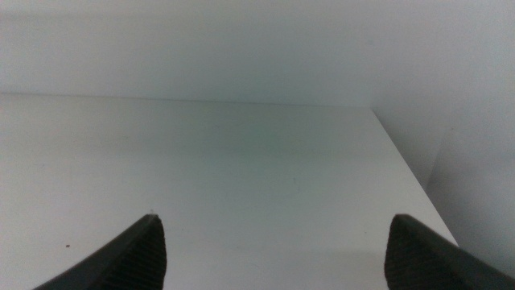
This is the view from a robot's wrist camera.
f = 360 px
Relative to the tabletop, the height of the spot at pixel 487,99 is 0.052 m.
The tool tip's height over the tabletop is 0.158 m.
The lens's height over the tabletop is 0.243 m.
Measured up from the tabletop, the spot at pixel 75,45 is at 0.089 m.
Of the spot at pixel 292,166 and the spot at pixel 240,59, the spot at pixel 240,59 is higher.
